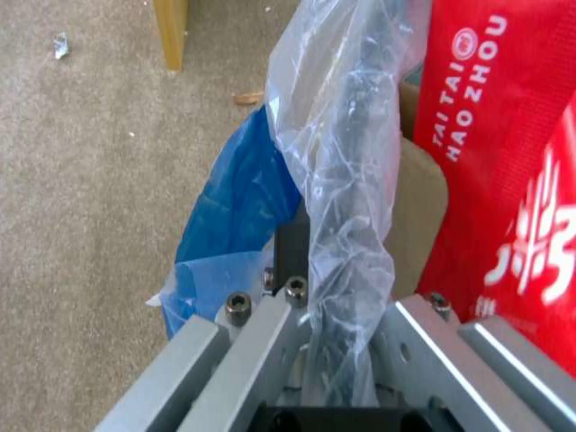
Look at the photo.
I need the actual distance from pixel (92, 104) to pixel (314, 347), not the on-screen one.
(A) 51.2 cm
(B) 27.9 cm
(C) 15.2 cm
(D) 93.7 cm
(A)

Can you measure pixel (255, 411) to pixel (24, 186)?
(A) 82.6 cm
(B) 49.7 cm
(B)

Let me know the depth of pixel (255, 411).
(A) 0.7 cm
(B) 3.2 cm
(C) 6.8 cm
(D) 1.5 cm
(C)

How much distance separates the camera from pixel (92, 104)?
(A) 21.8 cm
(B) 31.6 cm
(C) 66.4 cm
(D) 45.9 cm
(D)

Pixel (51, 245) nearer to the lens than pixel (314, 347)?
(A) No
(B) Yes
(A)

